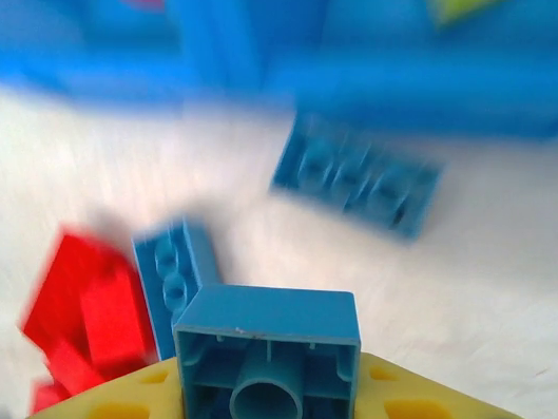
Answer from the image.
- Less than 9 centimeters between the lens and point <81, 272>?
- Nope
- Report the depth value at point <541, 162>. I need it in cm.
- 16.9 centimeters
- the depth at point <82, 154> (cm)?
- 24.7 centimeters
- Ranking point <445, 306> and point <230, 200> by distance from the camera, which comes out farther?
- Point <230, 200>
